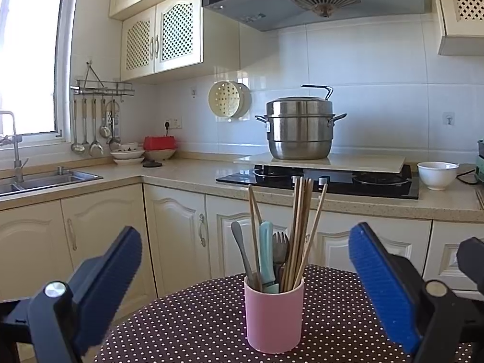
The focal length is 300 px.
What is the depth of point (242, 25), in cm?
163.3
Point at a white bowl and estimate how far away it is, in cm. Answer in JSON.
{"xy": [437, 175], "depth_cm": 80.1}
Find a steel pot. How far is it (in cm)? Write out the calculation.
Location: (298, 124)
Opposite edges: (268, 144), (332, 111)
Span in pixels = √((332 - 268)² + (144 - 111)²) = 72 px
Actual span ≈ 28.7 cm
Distance from the camera = focal length × actual span / span in pixels = 300 × 28.7 / 72 = 119.6 cm
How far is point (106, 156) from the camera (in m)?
1.720
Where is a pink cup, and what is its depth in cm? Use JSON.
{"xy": [274, 316], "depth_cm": 33.5}
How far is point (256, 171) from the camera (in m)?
1.319
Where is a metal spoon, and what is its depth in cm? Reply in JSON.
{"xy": [77, 147], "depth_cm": 156.2}
